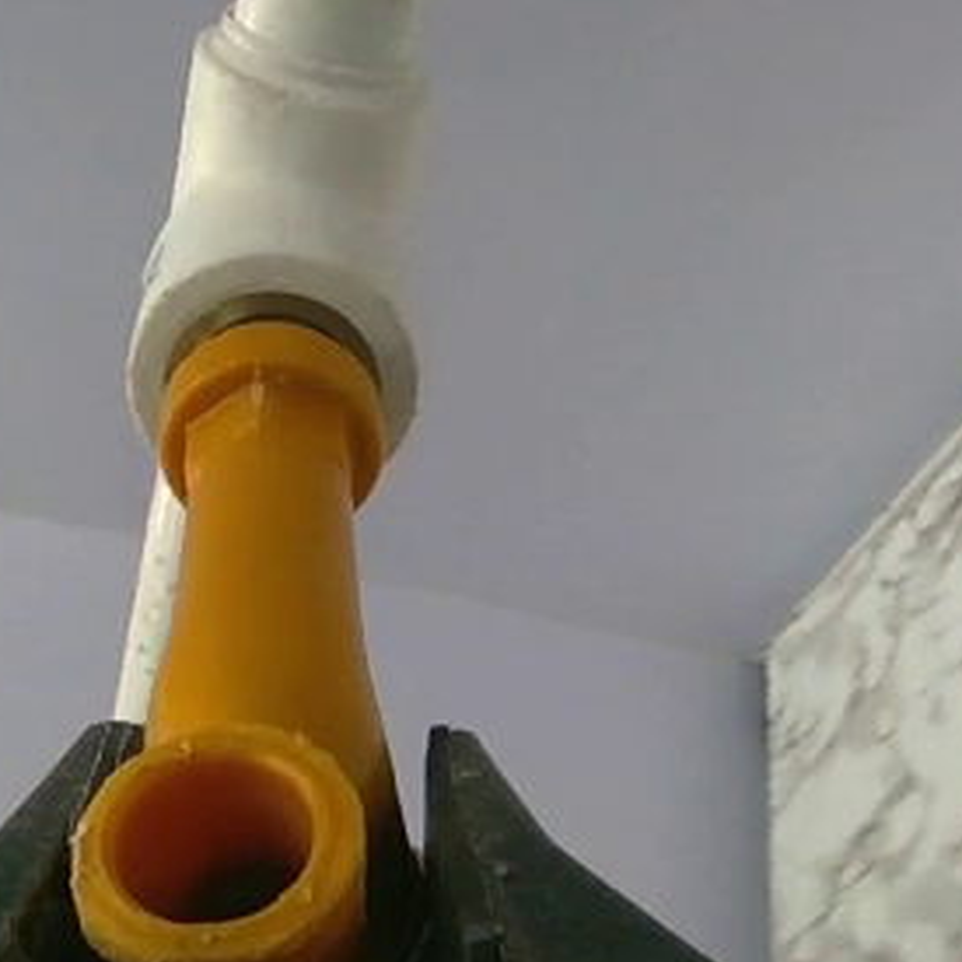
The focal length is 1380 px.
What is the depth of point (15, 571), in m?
0.925
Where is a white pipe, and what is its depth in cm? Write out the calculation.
Position in the image: (306, 92)
Opposite edges: (191, 75), (421, 102)
Span in the image = √((421 − 191)² + (102 − 75)²) = 232 px
True span ≈ 3.0 cm
Depth = focal length × true span / span in the image = 1380 × 3.0 / 232 = 17.8 cm
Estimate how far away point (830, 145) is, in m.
0.612
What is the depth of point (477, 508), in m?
0.891
